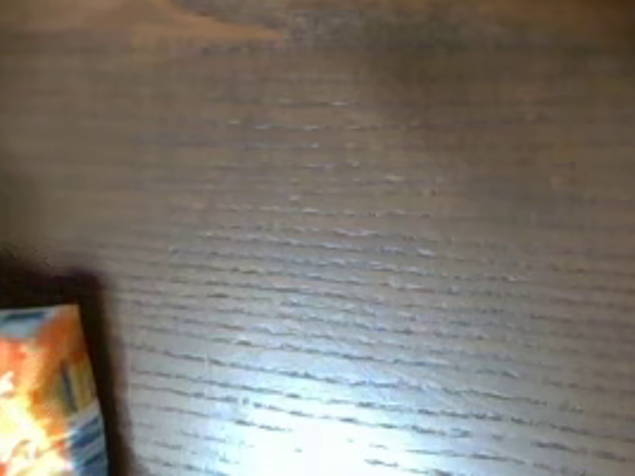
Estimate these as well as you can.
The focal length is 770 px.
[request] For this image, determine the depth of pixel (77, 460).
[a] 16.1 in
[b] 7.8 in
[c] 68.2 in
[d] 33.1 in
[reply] [b] 7.8 in
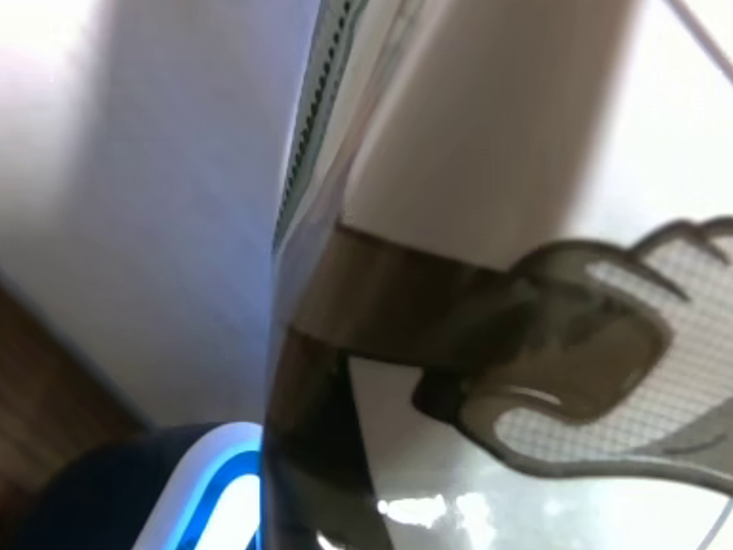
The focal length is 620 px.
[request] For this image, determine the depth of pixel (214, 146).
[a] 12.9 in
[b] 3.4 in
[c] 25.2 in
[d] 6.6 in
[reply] [d] 6.6 in
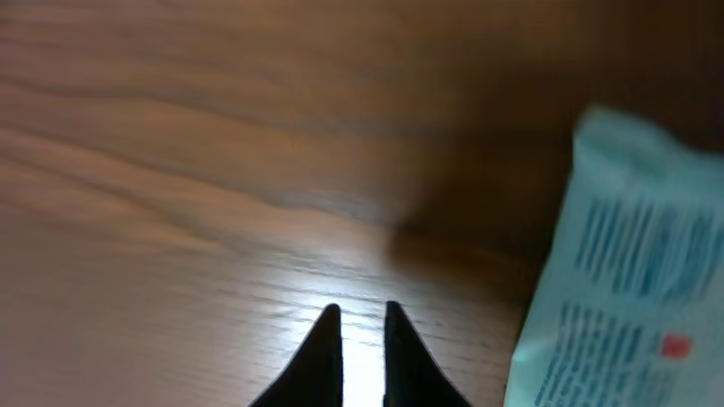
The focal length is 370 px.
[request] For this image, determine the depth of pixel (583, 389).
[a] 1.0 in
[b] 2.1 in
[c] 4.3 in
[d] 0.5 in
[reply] [c] 4.3 in
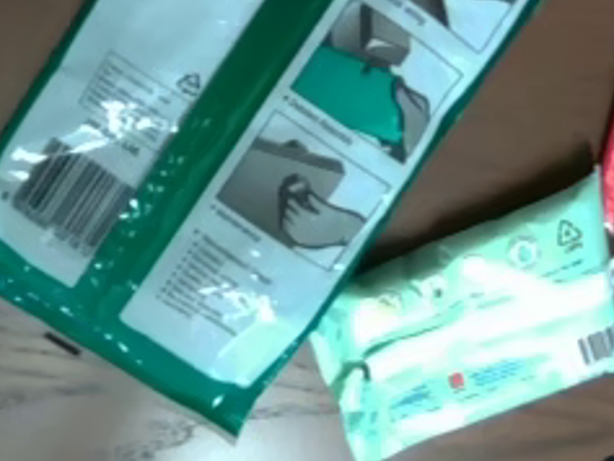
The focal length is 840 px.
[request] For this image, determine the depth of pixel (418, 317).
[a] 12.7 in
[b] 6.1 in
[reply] [a] 12.7 in
